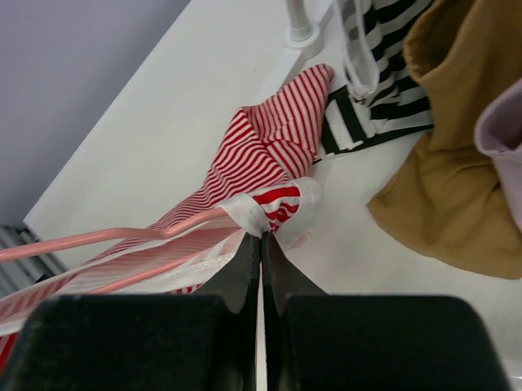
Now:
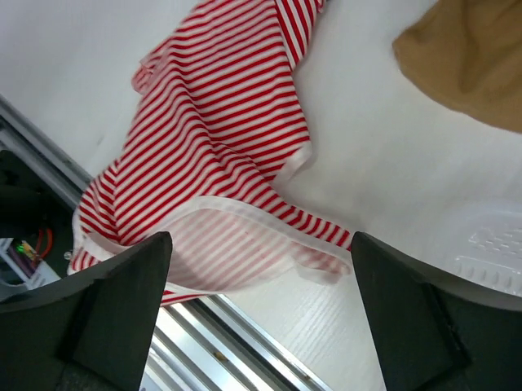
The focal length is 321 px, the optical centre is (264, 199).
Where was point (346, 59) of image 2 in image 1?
[331, 215]
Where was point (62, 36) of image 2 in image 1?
[103, 198]
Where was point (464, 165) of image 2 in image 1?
hidden
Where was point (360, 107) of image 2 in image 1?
[347, 255]
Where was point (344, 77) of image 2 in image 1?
[331, 230]
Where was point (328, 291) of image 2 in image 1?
out of view
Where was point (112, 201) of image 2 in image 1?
hidden
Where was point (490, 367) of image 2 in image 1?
on the gripper
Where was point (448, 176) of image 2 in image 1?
hidden
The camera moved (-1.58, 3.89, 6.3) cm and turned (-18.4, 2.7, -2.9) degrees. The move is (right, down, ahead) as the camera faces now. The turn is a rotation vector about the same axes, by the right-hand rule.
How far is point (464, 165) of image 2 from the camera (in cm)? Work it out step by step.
In image 1: hidden, so can't triangulate
Depth by eye: about 28.3 cm
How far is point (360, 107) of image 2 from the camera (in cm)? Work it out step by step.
In image 1: (347, 255)
Lens distortion: small
With the camera's turn undone = (347, 255) rotated by (18.4, -2.7, 2.9) degrees = (330, 155)
Disparity in y = 155 - 107 = 48 px
Pixels from centre = 155 - 199 = -44 px
Depth = (focal length * move down - pixels from centre * move ahead) / disparity = (321 * 3.89 - (-44) * 6.3) / 48 = (1248.69 - (-277.2)) / 48 = 1525.89 / 48 = 31.8 cm
